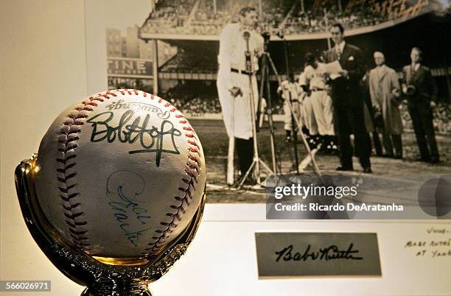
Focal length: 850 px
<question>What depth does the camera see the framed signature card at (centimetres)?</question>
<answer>54.5 cm.</answer>
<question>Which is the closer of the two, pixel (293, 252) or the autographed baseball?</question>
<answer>The autographed baseball.</answer>
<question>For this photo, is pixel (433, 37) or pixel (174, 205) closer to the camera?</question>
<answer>Pixel (174, 205).</answer>
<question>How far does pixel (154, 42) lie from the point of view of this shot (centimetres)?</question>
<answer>55.3 cm.</answer>
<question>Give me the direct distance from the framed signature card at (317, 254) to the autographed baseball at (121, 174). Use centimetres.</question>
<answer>20.5 cm.</answer>
